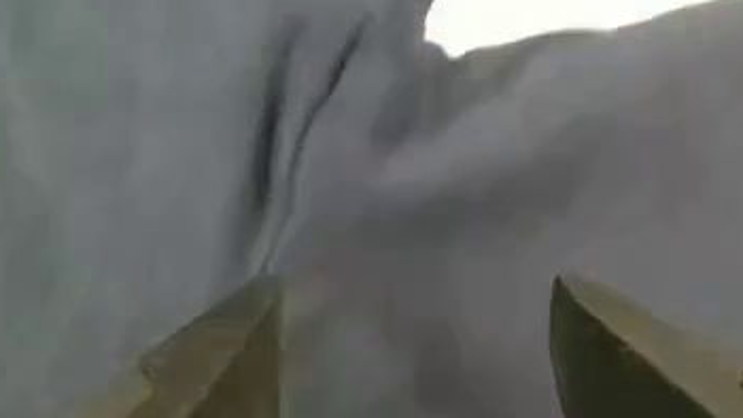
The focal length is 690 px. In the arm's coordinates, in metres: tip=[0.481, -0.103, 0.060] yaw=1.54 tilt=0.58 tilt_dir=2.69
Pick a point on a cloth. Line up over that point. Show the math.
Cloth: at (64, 94)
Where the gripper would land: (342, 307)
Offset right in the picture ≈ -0.061 m
Offset up in the picture ≈ 0.045 m
Picture right, in the arm's axes = (cos(yaw), sin(yaw)) = (cos(1.54), sin(1.54)) = (0.031, 1.000)
Picture up, in the arm's axes = (-sin(yaw), cos(yaw)) = (-1.000, 0.031)
Move = offset right × picture right + offset up × picture up = -0.061 × (0.031, 1.000) + 0.045 × (-1.000, 0.031) = (-0.047, -0.060) m
Target = tip + move = (0.481, -0.103) + (-0.047, -0.060) = (0.434, -0.163) m
Distance to move = √((-0.047)² + (-0.060)²) = 0.076 m
Already lined up (within 0.02 m)? 0.076 ≥ 0.02, so no
